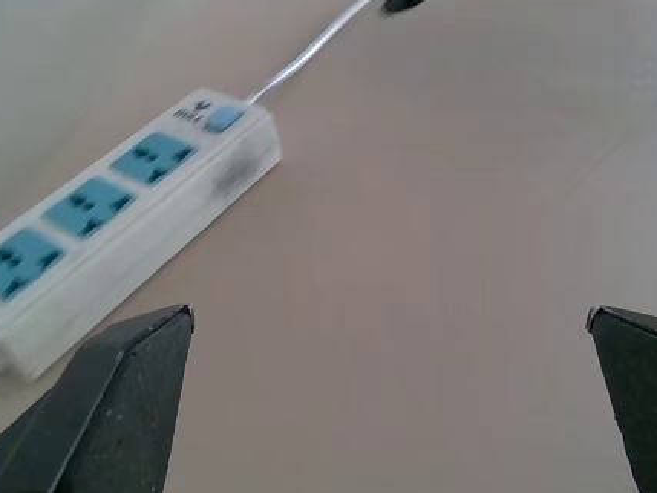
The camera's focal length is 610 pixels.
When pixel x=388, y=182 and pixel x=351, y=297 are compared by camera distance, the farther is pixel x=388, y=182.
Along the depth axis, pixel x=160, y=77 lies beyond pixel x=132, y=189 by 13.9cm.
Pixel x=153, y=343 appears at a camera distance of 8.4cm.
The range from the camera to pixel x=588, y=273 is 27.1cm.
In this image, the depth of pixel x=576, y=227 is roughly 29.1cm.
